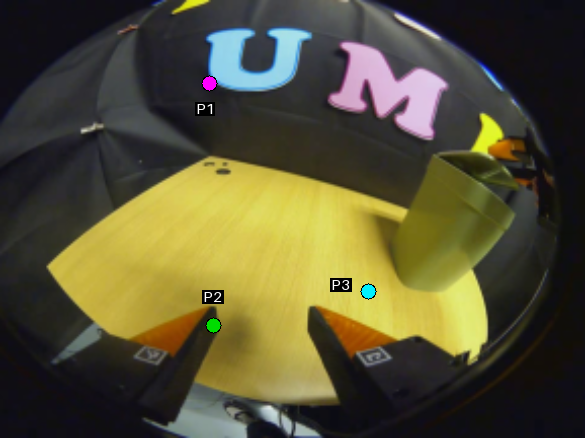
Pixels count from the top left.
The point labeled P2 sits 12.5 cm from the camera.
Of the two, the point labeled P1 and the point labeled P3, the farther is the point labeled P1.
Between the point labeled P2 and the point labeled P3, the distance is 31.9 cm.
